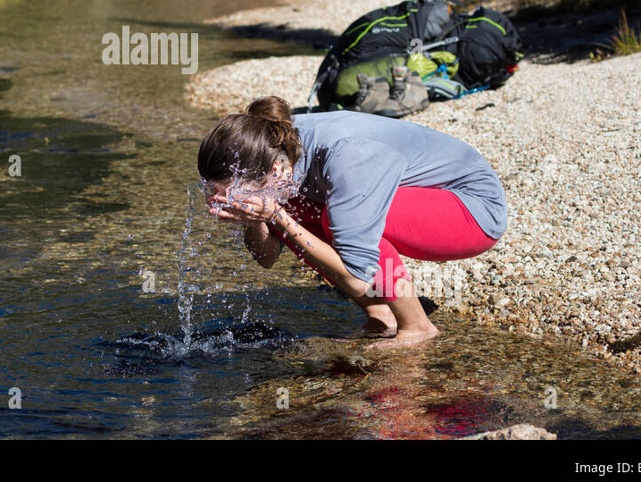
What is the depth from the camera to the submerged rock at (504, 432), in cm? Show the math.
Opposite edges: (461, 437), (556, 437)
Actual size parallel to the image plane ≈ 38.1 cm
Size in the image = 556 - 461 = 95 px
Focal length ≈ 1250 px
Distance = focal length · actual size / size in the image = 1250 · 38.1 / 95 = 501.3 cm
